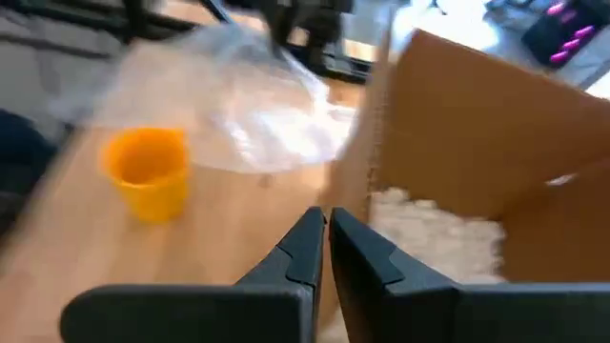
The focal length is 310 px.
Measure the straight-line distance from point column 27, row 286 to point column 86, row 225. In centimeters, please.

about 7.8 centimeters

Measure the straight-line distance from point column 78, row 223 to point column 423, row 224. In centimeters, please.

about 42.9 centimeters

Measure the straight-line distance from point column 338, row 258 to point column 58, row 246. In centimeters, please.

about 39.0 centimeters

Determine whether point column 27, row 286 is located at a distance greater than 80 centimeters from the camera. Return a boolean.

false

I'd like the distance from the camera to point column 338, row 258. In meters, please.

about 0.089 meters

